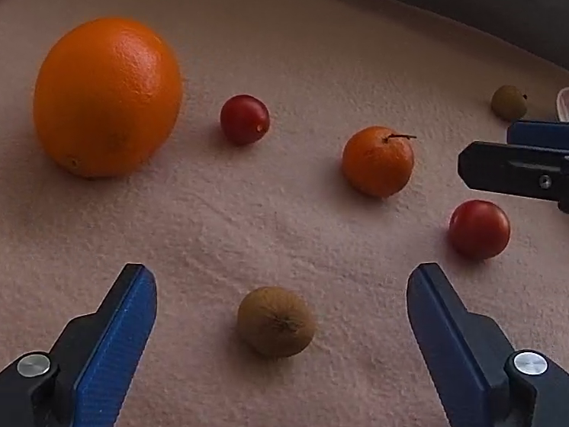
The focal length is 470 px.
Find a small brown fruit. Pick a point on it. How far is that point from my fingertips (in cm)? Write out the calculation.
Where the fingertips would meet: at (281, 271), depth ≈ 13.1 cm
Small brown fruit: at (274, 320), depth ≈ 15.2 cm
Forward = object depth − fingertip depth = 15.2 − 13.1 = 2.1 cm
Right of the fingertips ≈ -0.2 cm
Down from the fingertips ≈ 2.3 cm
Straight-line distance = √(forward² + right² + down²) = √(2.1² + (-0.2)² + 2.3²) = 3.1 cm
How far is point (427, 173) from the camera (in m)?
0.27
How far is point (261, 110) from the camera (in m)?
0.23
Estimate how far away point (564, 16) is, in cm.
37.7
